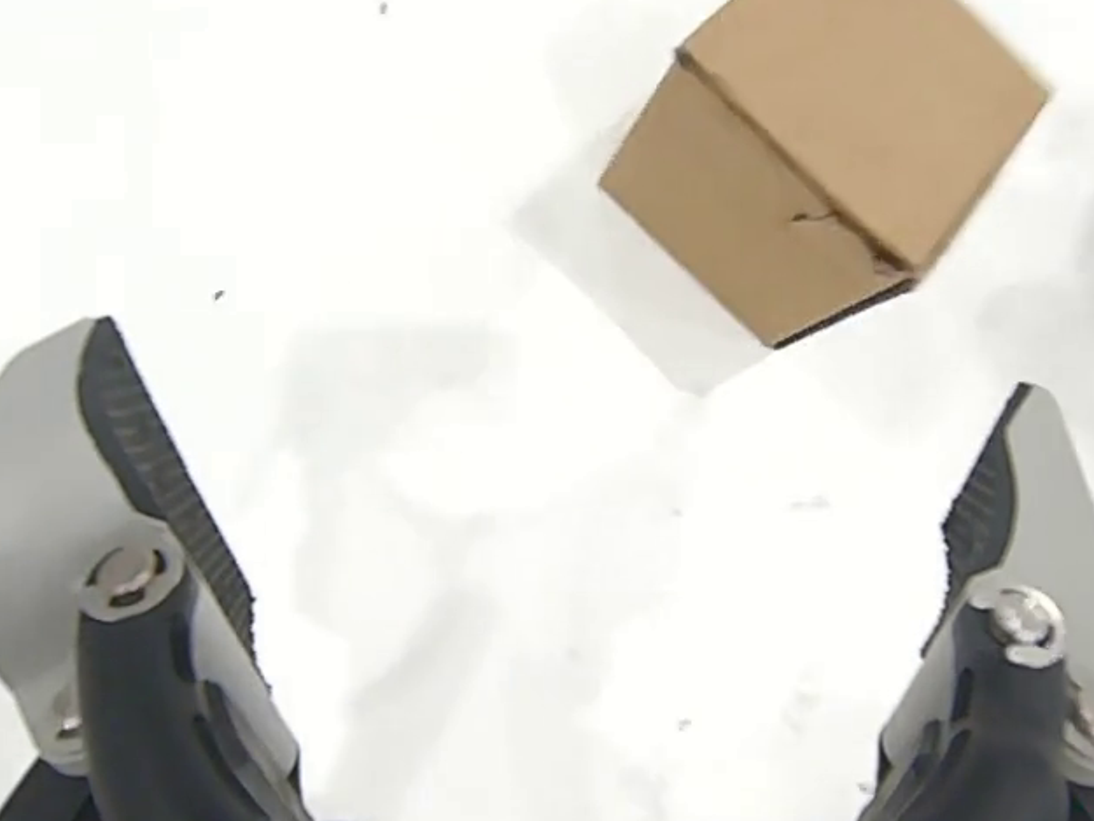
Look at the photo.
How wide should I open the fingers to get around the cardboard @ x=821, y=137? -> 4.3 inches
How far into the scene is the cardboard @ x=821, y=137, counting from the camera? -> 8.4 inches
